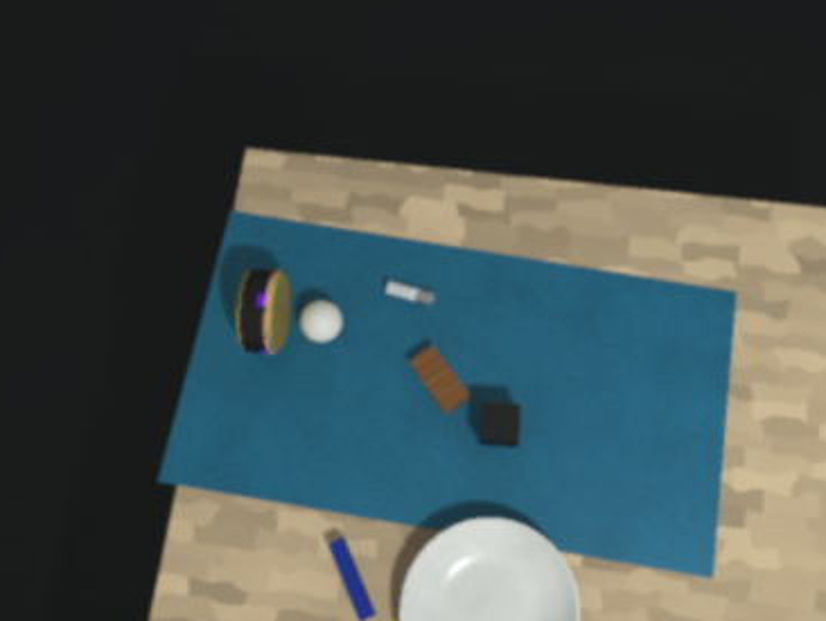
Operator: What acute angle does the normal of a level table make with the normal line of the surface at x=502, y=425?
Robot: 0 degrees
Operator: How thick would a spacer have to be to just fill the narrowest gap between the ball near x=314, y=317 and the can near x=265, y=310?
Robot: 1.6 cm
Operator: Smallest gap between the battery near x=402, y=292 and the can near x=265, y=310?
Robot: 10.0 cm
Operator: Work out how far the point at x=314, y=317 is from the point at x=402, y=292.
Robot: 9.7 cm
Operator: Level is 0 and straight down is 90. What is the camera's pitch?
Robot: 74 degrees
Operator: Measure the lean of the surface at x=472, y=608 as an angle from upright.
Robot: 90 degrees
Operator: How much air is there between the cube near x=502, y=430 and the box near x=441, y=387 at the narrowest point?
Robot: 1.6 cm
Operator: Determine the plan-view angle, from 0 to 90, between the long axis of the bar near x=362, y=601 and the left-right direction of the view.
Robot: 66 degrees
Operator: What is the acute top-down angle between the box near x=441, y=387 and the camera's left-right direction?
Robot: 55 degrees
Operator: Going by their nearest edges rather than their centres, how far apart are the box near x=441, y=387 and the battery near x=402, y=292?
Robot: 4.5 cm
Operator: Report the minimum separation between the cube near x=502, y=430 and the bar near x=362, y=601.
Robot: 16.2 cm
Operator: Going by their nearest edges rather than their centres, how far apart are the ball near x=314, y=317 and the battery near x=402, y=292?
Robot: 5.3 cm
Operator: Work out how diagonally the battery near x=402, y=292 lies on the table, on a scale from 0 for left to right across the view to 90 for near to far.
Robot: 18 degrees
